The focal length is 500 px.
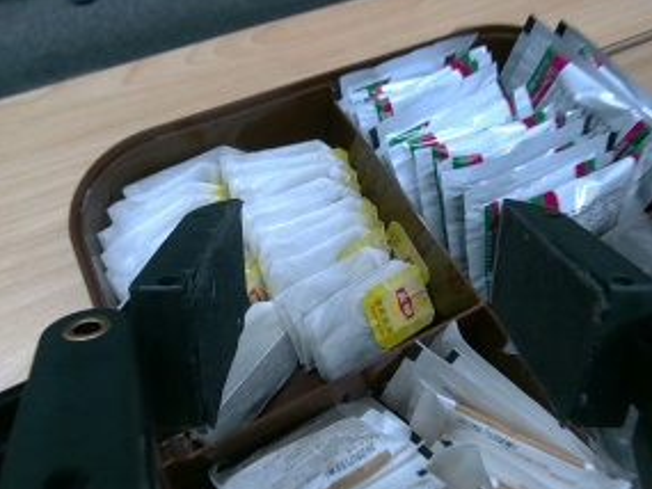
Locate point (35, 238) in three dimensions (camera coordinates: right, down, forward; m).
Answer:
(-0.147, -0.003, 0.254)

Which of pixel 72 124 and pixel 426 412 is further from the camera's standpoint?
pixel 72 124

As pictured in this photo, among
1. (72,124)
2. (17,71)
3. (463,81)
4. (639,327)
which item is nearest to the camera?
(639,327)

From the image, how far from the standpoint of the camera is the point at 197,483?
168 millimetres

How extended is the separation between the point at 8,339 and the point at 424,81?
0.229m

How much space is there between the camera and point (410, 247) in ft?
0.721

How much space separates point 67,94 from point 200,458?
246 mm

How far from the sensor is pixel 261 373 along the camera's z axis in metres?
0.199

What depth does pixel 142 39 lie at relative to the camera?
132.2 cm

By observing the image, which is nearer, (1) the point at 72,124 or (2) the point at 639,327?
(2) the point at 639,327

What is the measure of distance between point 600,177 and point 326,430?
149mm

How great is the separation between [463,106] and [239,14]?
1326 millimetres

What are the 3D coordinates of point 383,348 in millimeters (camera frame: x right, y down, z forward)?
(24, 44, 209)

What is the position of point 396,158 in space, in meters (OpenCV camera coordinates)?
(0.032, -0.038, 0.223)

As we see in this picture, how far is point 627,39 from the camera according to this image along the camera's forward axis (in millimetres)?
360

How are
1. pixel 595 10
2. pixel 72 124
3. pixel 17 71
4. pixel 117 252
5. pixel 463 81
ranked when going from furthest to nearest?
pixel 17 71
pixel 595 10
pixel 72 124
pixel 463 81
pixel 117 252

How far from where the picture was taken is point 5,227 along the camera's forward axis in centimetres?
25.7

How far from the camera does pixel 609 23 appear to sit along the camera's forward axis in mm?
371

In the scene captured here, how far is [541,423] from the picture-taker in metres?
0.162

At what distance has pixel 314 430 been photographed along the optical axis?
6.96 inches

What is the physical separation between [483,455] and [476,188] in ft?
0.333

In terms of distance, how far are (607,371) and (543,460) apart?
0.097 m
